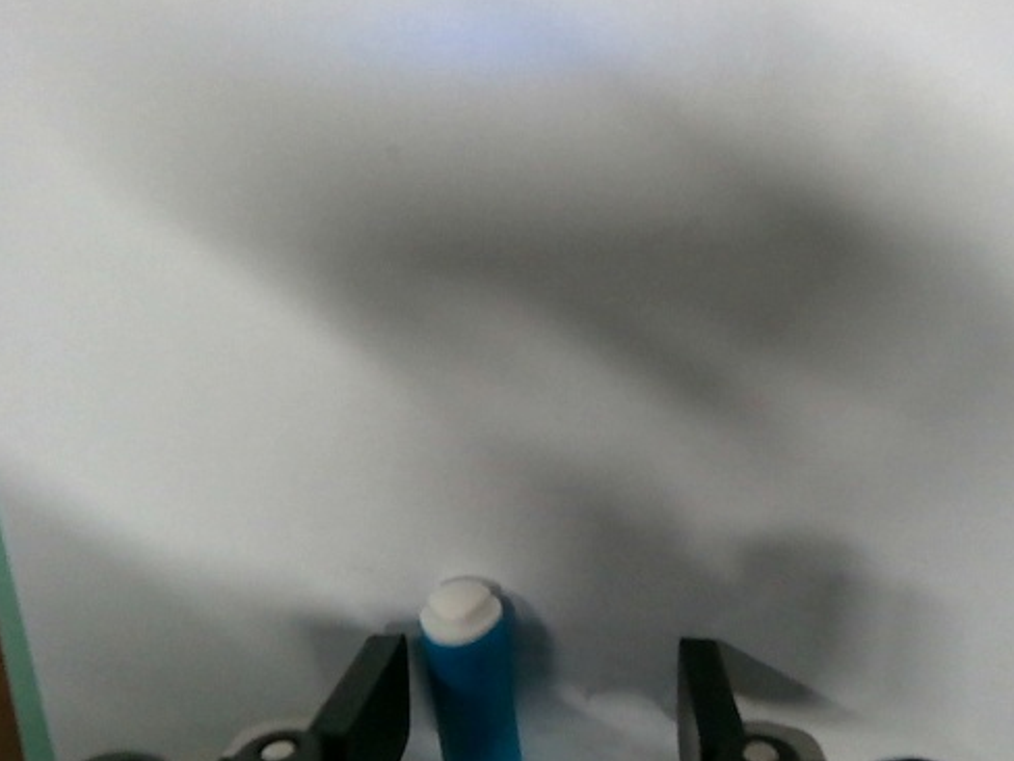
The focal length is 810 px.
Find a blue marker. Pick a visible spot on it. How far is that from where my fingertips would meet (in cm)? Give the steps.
Where the fingertips would meet: pixel (548, 683), depth ≈ 16.4 cm
Blue marker: pixel (464, 624), depth ≈ 14.8 cm
Ahead = object depth − fingertip depth = 14.8 − 16.4 = -1.6 cm
Right of the fingertips ≈ -1.5 cm
Down from the fingertips ≈ -1.6 cm
Total distance = √(ahead² + right² + down²) = √((-1.6)² + (-1.5)² + (-1.6)²) = 2.7 cm
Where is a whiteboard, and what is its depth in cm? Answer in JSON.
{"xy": [672, 263], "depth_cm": 13.4}
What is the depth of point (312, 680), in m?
0.17
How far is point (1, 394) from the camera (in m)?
0.15
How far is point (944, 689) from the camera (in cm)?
15.5
